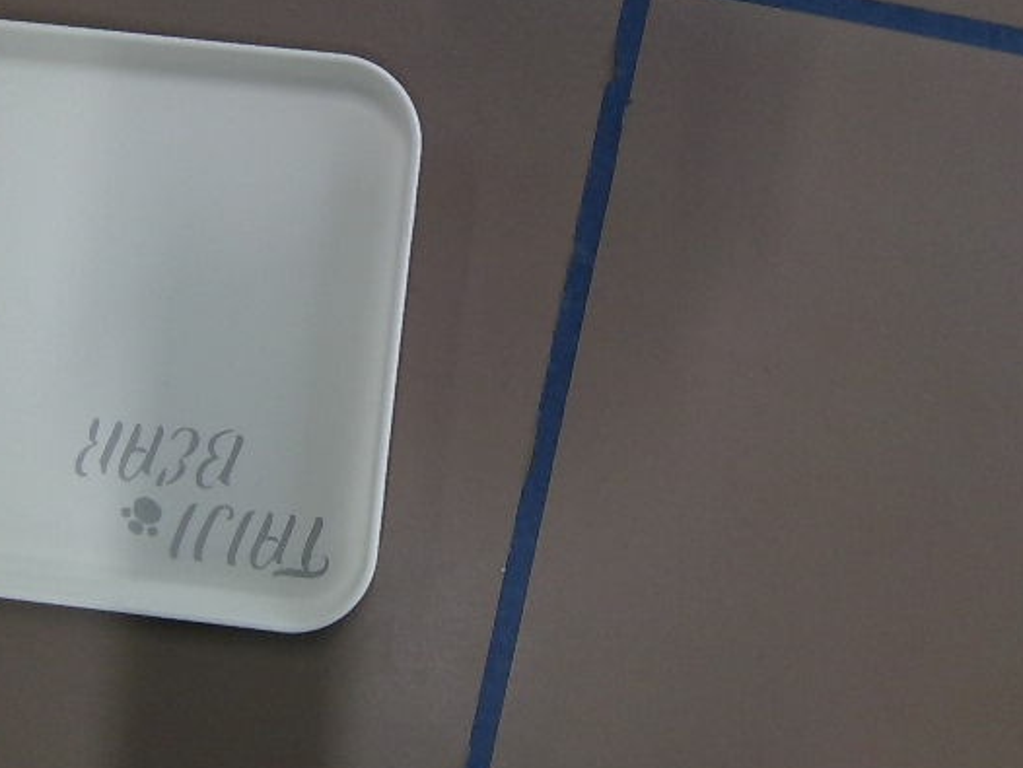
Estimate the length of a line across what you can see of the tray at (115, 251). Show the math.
Physical span ≈ 22.6 cm
Edge pixels: (66, 603), (124, 34)
Span in the image = sqrt((124 - 66)^2 + (603 - 34)^2) = 572 px
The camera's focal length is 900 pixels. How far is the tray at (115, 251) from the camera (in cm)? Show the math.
Depth = focal length * physical span / span in the image = 900 * 22.6 / 572 = 35.6 cm
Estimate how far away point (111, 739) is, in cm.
36.4
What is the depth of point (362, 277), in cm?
35.4
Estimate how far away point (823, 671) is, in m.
0.357
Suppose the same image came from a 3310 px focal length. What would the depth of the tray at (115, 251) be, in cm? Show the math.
Depth = focal length * physical span / span in the image = 3310 * 22.6 / 572 = 130.8 cm
